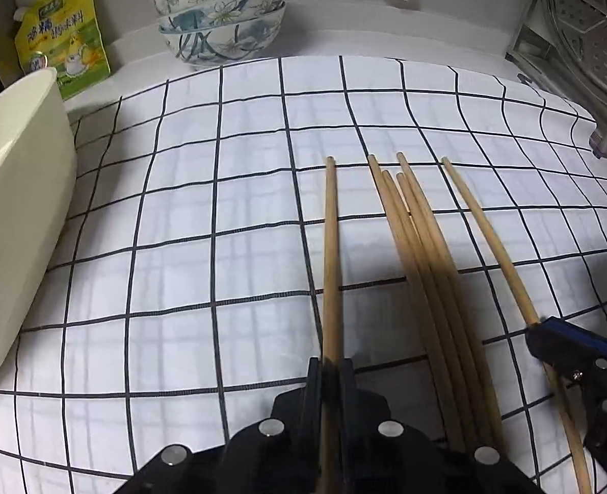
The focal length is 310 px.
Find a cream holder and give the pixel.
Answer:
[9, 232]

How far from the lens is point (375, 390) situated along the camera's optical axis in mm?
119

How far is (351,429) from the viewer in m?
0.072

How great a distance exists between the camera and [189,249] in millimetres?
155

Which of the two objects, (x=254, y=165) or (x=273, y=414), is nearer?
(x=273, y=414)

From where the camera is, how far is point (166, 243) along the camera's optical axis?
0.158m

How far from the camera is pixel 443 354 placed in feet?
0.406

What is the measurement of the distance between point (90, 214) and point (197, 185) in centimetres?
7.8

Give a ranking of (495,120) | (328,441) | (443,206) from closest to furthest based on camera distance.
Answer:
(328,441)
(443,206)
(495,120)

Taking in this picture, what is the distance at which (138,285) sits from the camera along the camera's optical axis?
5.72 inches

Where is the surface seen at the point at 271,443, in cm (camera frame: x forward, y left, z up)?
(6.8, 0.9, -5.0)

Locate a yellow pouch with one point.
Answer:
[62,33]

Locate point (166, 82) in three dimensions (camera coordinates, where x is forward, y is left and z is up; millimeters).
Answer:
(220, 117, 141)

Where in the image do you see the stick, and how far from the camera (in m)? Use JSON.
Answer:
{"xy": [503, 259], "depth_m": 0.150}

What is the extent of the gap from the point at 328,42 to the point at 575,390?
380 millimetres

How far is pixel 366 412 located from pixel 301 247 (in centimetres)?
9.0

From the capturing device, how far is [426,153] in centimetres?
19.3

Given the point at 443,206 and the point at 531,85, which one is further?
the point at 531,85

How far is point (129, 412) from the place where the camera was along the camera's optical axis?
11.2 cm

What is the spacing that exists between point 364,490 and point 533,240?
0.585 feet

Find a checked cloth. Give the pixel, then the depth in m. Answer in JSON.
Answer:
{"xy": [207, 263], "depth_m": 0.151}
